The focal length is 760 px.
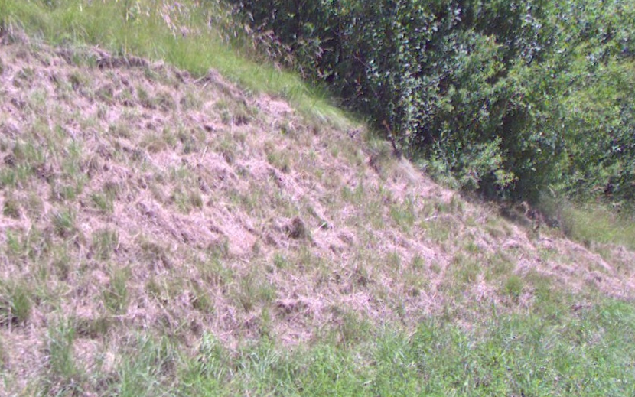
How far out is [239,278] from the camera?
455 cm

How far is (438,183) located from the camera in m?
8.98

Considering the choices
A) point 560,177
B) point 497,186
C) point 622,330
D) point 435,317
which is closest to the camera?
point 435,317

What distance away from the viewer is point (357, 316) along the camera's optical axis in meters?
4.93

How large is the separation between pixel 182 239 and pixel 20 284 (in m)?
1.44

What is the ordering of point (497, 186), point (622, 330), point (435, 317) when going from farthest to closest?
point (497, 186) → point (622, 330) → point (435, 317)

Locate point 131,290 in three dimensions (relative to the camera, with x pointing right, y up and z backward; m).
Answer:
(-0.99, -0.47, -3.97)

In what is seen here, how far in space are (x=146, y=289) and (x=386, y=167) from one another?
16.1ft

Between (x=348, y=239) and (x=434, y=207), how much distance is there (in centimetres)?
238

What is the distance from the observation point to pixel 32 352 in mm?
3164

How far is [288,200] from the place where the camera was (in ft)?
20.6

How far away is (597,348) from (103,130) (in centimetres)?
424

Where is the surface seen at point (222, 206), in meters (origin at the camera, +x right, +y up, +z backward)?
(-0.69, -0.05, -5.51)

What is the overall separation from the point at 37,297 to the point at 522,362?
3406 millimetres

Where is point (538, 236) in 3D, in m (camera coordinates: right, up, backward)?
(2.51, -0.45, -9.37)

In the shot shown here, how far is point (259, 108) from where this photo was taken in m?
7.98

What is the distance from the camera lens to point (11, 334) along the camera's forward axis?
127 inches

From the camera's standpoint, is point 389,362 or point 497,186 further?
point 497,186

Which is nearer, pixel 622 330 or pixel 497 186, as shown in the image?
pixel 622 330

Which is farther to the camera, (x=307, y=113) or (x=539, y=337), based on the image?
(x=307, y=113)

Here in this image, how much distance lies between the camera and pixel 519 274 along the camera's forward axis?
7187mm

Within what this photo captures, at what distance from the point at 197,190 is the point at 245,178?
0.92 metres

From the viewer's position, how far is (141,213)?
4.79 m
